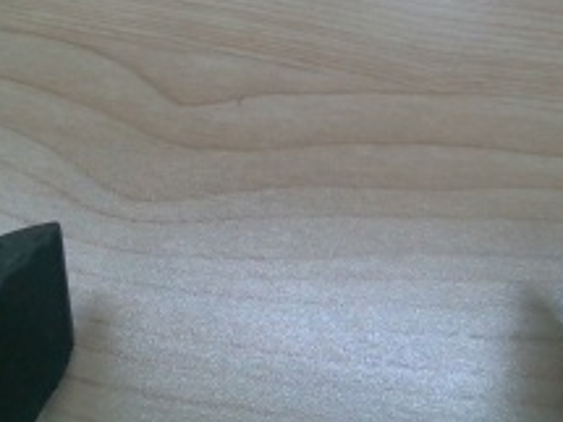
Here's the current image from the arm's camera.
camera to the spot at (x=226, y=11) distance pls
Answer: 14.0 cm
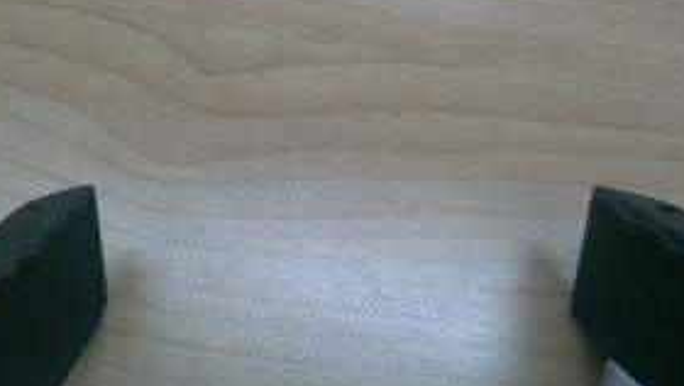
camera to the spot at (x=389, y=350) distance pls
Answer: 10.1 cm
